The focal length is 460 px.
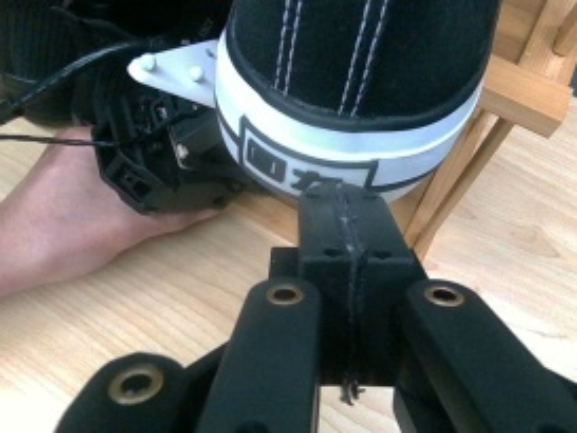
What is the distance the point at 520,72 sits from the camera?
0.17 meters

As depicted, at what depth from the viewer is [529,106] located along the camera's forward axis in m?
0.16

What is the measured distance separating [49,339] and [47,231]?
3.26 inches

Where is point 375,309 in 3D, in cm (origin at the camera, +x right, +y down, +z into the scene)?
(1.5, 1.6, 8.1)

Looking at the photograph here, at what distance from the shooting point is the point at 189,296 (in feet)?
1.03

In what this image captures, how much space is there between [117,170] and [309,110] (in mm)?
163

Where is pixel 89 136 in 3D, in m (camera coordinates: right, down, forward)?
(-0.111, -0.045, 0.256)

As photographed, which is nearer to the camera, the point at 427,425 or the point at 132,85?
the point at 427,425

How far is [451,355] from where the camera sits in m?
0.06

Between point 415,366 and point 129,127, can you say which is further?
point 129,127

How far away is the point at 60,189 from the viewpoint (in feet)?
0.84

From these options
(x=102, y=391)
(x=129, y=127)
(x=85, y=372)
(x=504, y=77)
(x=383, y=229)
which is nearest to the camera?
(x=102, y=391)

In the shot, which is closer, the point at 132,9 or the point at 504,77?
the point at 504,77

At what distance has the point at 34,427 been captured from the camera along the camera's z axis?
267 millimetres

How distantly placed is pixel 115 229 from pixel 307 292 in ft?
0.71

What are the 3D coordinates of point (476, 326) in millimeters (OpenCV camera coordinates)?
(27, 16, 65)

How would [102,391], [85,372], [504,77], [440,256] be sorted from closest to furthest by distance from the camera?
[102,391], [504,77], [85,372], [440,256]

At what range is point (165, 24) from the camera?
1.014 feet

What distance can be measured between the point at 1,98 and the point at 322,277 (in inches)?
14.13

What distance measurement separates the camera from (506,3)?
19.7 centimetres

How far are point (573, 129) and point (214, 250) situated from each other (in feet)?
1.14

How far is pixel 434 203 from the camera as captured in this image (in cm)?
35.3

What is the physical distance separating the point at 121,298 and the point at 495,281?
0.27 meters
